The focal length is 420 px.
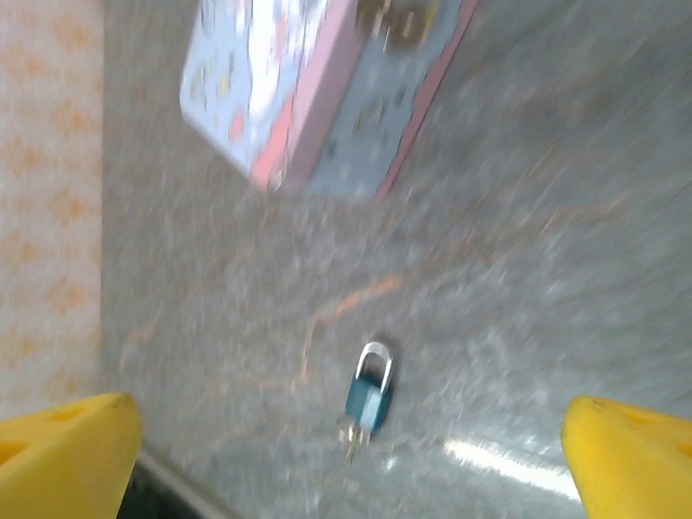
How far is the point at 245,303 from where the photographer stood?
342mm

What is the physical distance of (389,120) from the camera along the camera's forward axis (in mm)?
207

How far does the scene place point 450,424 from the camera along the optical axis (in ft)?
0.680

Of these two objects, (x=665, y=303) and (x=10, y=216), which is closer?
(x=665, y=303)

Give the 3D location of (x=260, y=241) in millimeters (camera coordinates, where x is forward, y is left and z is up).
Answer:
(329, 70, 11)

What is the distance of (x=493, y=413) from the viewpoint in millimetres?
191

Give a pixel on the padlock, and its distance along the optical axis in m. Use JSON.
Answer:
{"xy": [369, 396], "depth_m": 0.235}

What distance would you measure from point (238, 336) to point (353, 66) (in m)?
0.245

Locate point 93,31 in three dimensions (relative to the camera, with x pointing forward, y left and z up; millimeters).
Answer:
(702, 431, 376)

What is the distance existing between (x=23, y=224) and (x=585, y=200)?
0.744 m

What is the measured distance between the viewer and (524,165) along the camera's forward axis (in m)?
0.184

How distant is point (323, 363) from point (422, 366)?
0.078 m

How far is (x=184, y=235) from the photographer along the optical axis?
426mm

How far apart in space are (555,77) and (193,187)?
341 mm

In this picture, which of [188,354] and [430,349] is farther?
[188,354]

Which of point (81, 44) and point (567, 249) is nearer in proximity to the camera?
point (567, 249)

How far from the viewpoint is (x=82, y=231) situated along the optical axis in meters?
0.682

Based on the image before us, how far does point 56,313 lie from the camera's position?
0.653 metres
